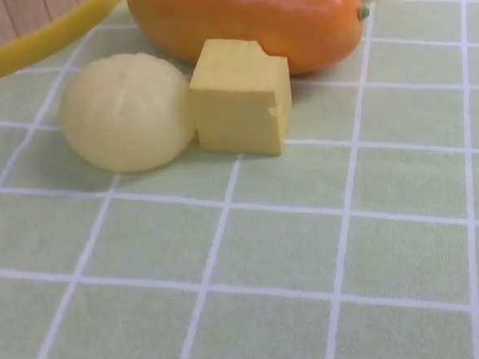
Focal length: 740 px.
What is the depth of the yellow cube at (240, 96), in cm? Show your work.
Real size ≈ 4.5 cm
Opposite edges: (236, 152), (244, 41)
Size in pixels = √((244 - 236)² + (152 - 41)²) = 111 px
Depth = focal length × real size / size in pixels = 740 × 4.5 / 111 = 30.0 cm
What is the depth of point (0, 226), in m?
0.288
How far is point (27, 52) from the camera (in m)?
0.358
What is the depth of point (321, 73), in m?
0.345
